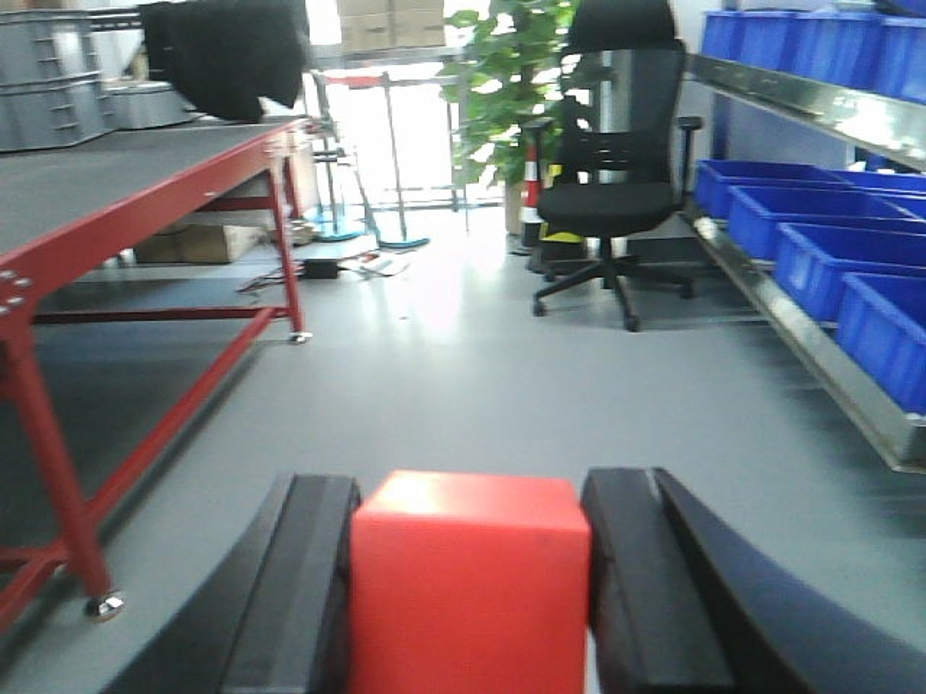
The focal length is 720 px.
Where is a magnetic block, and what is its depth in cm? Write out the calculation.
Location: (470, 563)
Edge pixels: (352, 582), (586, 582)
Size in pixels = 586 - 352 = 234 px
True size ≈ 3.1 cm
Distance from the camera = focal length * true size / size in pixels = 720 * 3.1 / 234 = 9.5 cm
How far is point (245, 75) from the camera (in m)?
2.628
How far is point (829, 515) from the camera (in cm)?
161.6
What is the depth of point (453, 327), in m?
2.724
